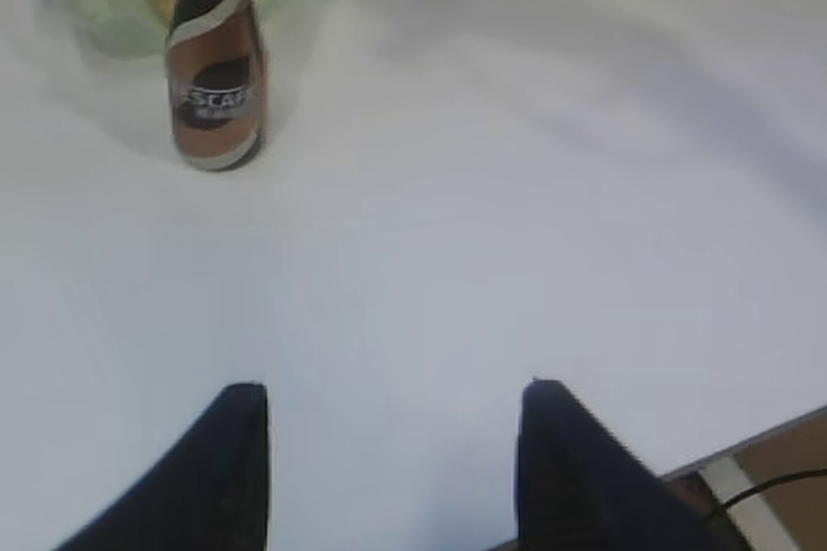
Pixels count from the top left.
distance left right from fingers to the coffee bottle (centimeters)?
left: 9.3

Determine the axial distance between the fingertips and the coffee bottle. Use centimeters. Leave out the unit.
36.3

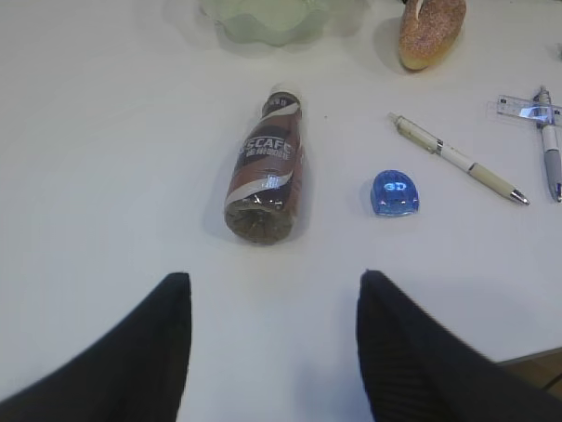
distance left right from fingers to the bottle (centimeters)?
left: 0.3

Determine the axial distance between the fingertips and the blue pencil sharpener. Use centimeters. Leave out the unit.
25.2

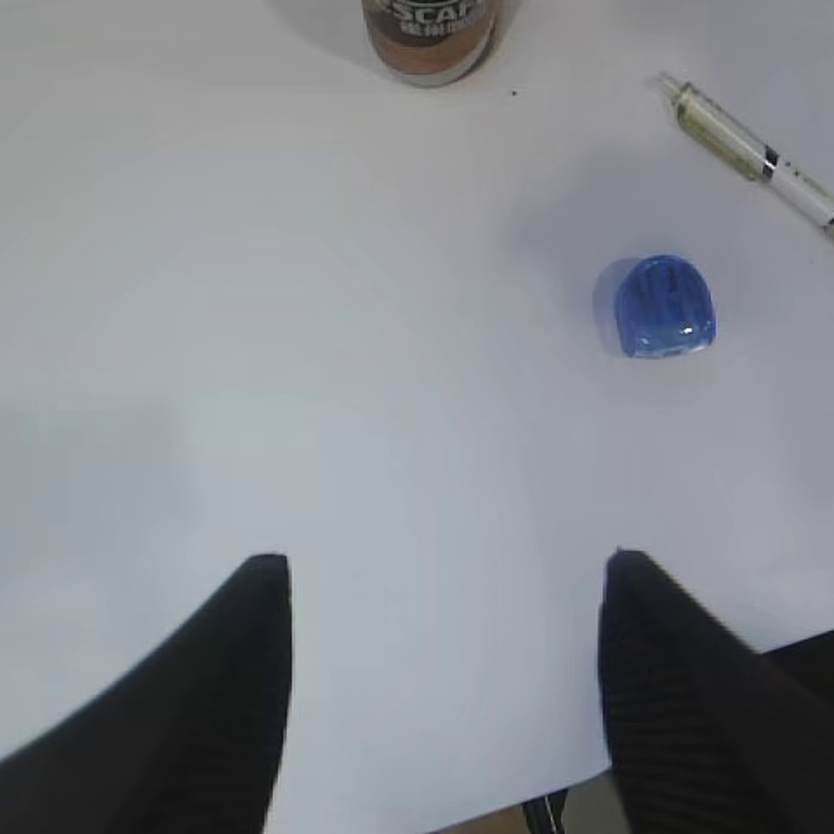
distance left right from fingers to the bottle (centimeters)?
left: 0.4

Determine the axial distance between the fingertips and the white-grey pen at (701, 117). Use centimeters. Leave out the unit.
28.0

